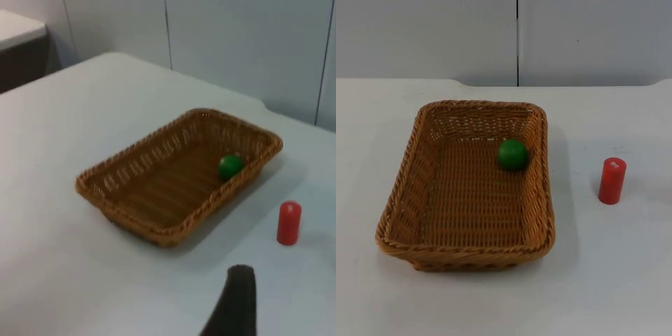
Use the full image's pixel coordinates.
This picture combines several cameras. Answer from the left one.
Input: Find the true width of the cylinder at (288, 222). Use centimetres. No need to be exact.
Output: 3 centimetres
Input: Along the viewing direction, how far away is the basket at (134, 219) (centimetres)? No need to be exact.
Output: 54 centimetres
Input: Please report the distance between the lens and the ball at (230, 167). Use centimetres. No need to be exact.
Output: 66 centimetres
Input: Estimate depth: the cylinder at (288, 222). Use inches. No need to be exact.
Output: 22 inches
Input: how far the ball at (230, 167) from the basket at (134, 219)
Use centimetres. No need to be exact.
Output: 18 centimetres
